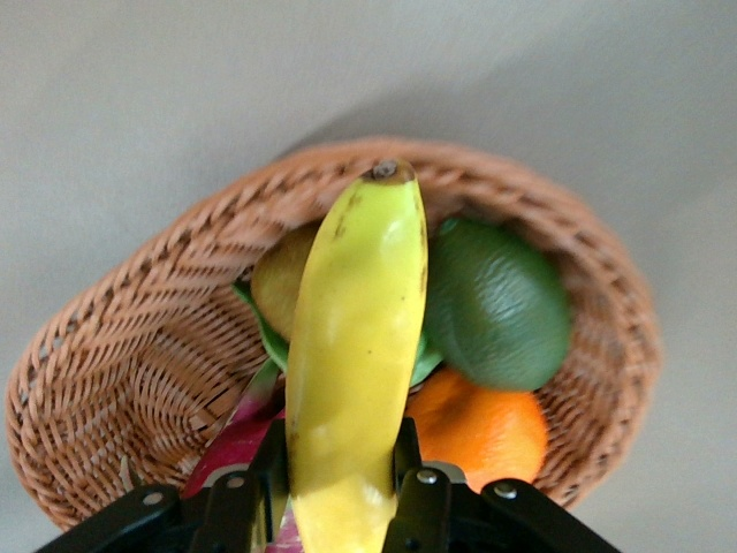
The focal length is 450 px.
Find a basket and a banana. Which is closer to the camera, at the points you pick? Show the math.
Basket: at (136, 373), depth: about 27.6 cm
Banana: at (359, 310), depth: about 12.2 cm
Comparison: 12.2 < 27.6
Closer: banana
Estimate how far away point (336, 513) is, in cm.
13.8
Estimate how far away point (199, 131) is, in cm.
22.5
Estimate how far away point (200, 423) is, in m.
0.291
